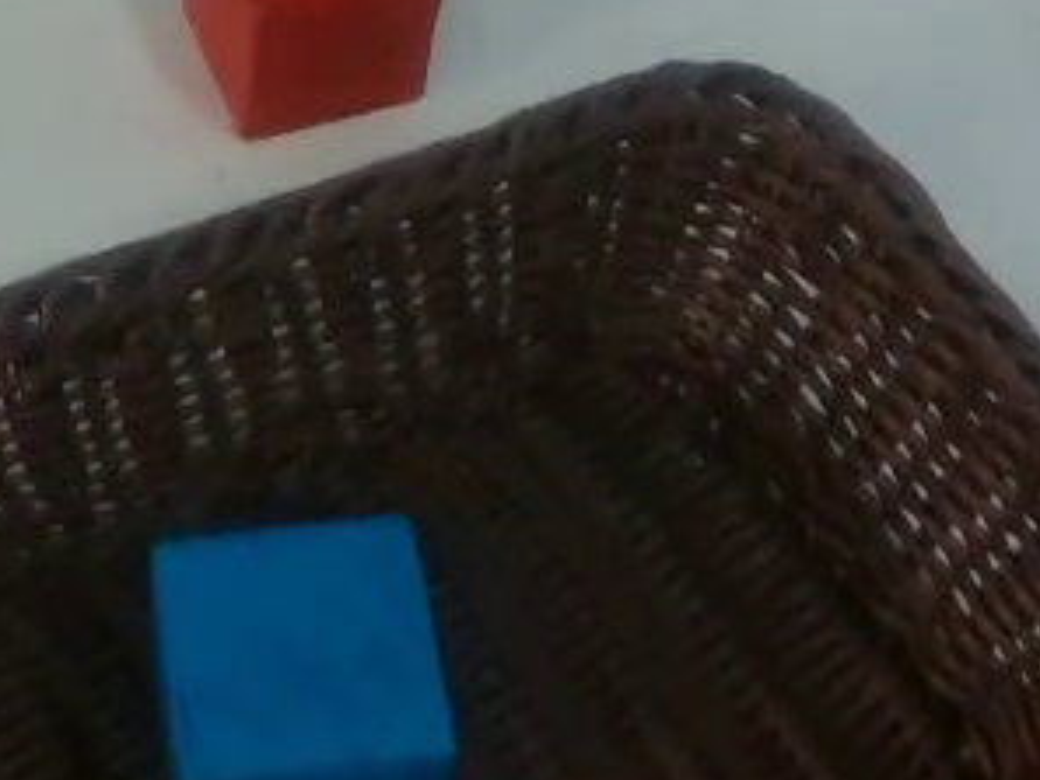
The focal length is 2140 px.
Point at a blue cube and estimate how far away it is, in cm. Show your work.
Location: (299, 669)
Endpoints: (165, 714), (443, 682)
Size in pixels = √((443 - 165)² + (714 - 682)²) = 280 px
True size ≈ 5.0 cm
Depth = focal length · true size / size in pixels = 2140 · 5.0 / 280 = 38.2 cm
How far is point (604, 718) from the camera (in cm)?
44.0
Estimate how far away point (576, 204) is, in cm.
46.2
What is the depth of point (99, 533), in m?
0.456
